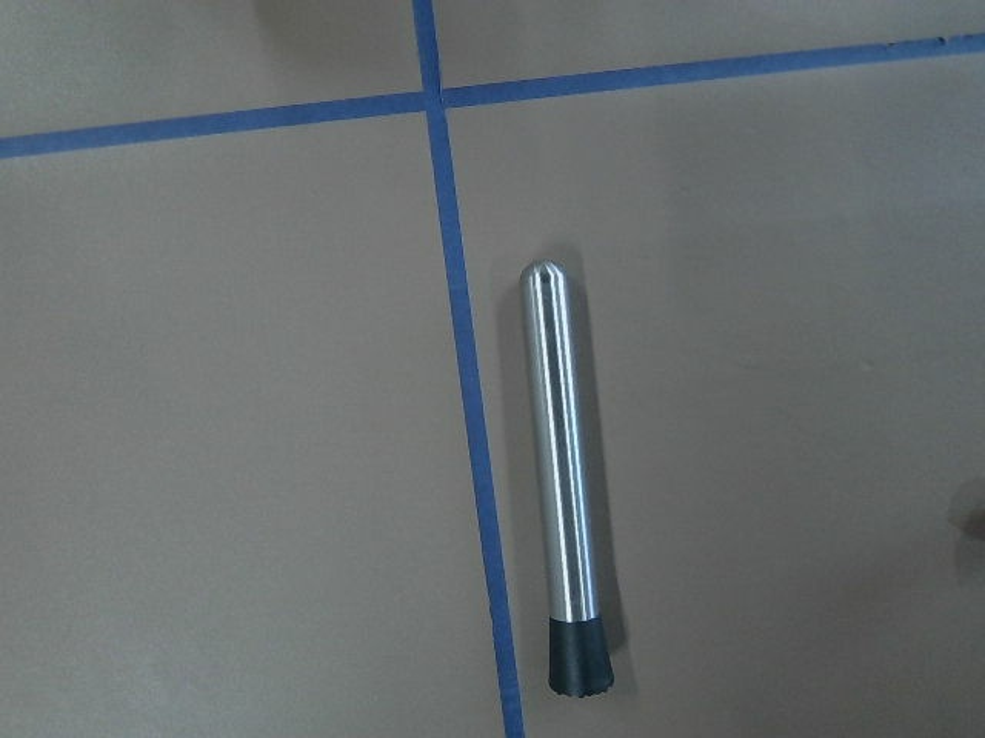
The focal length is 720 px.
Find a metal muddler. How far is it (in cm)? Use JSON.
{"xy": [579, 654], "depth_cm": 34.8}
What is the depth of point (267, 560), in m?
0.357
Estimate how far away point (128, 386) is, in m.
0.351
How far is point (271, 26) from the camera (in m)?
0.350
